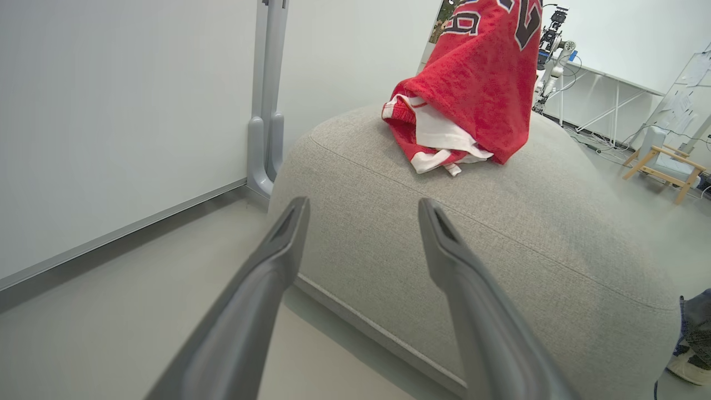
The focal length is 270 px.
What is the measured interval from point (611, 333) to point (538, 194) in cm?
16.6

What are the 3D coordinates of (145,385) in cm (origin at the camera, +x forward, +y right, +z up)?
(35.4, -28.9, -26.8)

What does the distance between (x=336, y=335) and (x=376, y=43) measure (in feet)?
2.862

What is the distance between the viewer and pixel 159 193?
49.7cm

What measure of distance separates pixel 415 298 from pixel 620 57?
3.852 meters

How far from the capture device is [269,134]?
2.216 ft

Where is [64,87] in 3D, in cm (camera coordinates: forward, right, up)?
(31.6, -36.4, 13.0)

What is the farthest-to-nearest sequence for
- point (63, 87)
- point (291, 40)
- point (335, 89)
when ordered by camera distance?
point (335, 89), point (291, 40), point (63, 87)

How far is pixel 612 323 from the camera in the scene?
0.865 ft

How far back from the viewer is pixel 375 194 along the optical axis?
339 mm

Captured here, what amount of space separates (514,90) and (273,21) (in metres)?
0.475

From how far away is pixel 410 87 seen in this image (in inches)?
13.45

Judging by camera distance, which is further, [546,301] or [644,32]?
[644,32]

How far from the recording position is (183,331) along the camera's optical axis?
0.424 metres

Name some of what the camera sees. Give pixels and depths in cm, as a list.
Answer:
- seat (500,238): 29.8 cm
- jersey (483,78): 32.7 cm

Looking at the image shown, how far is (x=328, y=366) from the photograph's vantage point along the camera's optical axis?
0.437 m

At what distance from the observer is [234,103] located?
551mm

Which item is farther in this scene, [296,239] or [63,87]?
[63,87]
